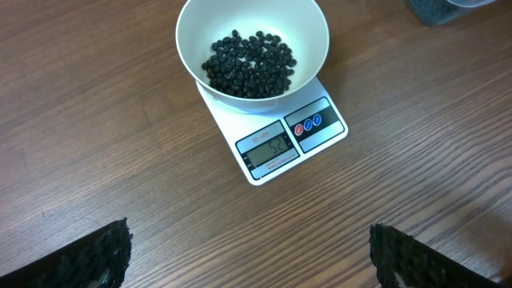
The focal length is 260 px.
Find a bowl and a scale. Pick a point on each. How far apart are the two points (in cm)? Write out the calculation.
Bowl: pixel (290, 19), depth ~ 33.1 cm
Scale: pixel (278, 137), depth ~ 33.5 cm
Difference in the image plane ~ 15.1 cm
Depth difference = 33.5 - 33.1 = 0.4 cm
Total distance = sqrt(difference in the image plane**2 + depth difference**2) = sqrt(15.1**2 + 0.4**2) = 15.1 cm
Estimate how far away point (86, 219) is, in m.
0.317
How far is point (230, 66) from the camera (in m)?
0.335
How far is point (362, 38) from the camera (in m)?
0.407
